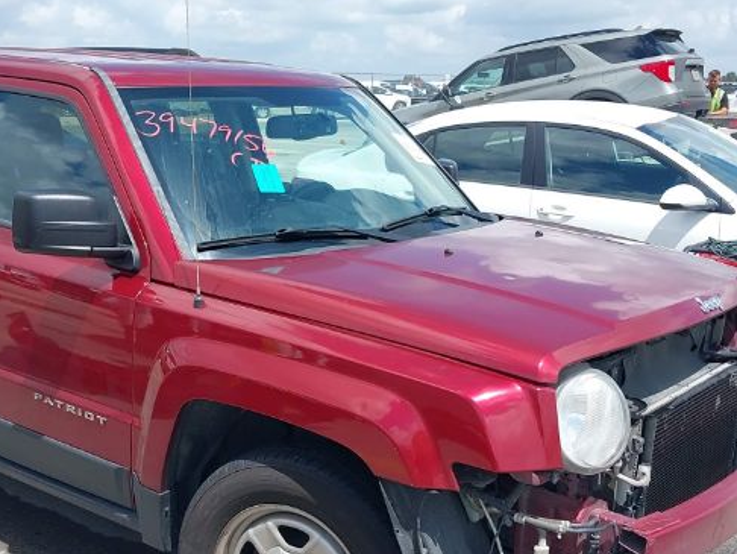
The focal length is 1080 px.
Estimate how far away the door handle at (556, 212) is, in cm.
757.0
